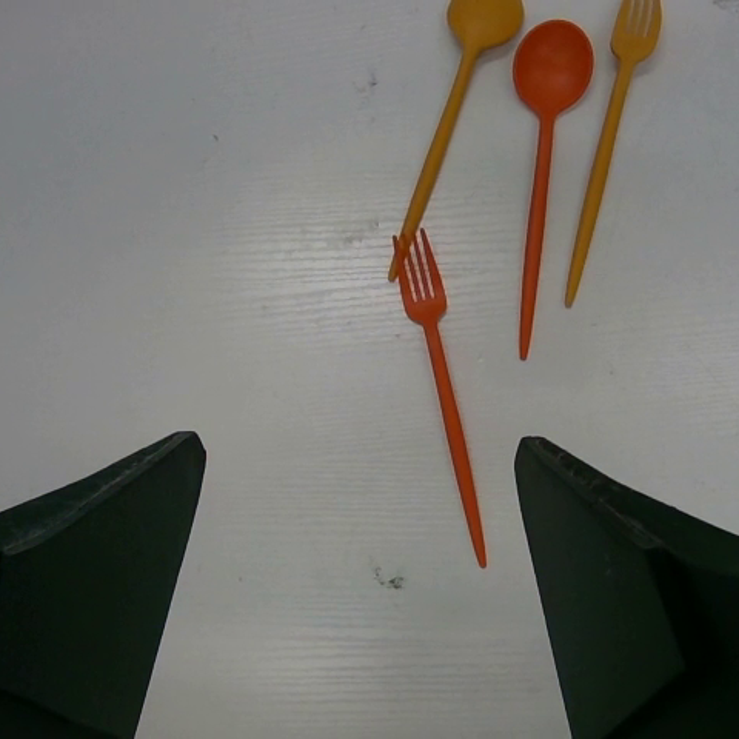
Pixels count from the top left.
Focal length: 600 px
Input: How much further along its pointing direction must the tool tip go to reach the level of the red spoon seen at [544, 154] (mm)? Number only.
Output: 211
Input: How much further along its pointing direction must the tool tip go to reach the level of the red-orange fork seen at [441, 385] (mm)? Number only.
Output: 115
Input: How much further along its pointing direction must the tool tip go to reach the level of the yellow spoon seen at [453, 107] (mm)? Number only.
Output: 238
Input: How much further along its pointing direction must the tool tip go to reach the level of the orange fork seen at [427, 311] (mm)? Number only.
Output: 148
